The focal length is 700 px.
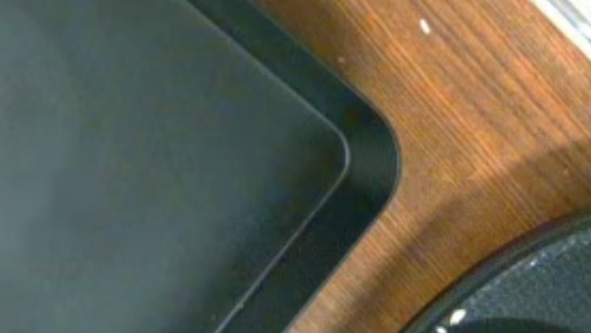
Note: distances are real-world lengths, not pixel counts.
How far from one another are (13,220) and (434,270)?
16.4 centimetres

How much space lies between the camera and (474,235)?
291 millimetres

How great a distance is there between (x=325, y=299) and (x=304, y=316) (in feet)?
0.036

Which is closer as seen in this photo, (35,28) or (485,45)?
(35,28)

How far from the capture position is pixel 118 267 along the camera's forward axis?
0.889 ft

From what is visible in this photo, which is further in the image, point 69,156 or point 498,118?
point 498,118

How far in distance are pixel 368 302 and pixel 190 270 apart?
7.3cm

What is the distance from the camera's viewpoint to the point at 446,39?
11.23 inches

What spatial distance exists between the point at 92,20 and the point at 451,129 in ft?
0.483

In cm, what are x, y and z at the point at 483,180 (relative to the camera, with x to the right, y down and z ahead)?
(8.1, 0.6, 29.1)

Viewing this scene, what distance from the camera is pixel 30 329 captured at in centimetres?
26.8

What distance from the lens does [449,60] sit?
28.6 centimetres

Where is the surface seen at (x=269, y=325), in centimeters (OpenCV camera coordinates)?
(-0.9, 5.9, 26.3)

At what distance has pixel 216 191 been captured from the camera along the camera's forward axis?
0.274 m

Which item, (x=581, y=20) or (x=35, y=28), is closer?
(x=35, y=28)

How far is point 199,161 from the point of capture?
10.74 inches

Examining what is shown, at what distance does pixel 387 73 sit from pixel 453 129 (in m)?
0.037

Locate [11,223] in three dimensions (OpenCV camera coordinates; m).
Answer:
(-0.102, 0.021, 0.265)

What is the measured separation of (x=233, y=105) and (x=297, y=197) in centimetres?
4.4

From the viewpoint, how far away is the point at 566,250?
0.293 meters

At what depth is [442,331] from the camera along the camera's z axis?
287 millimetres
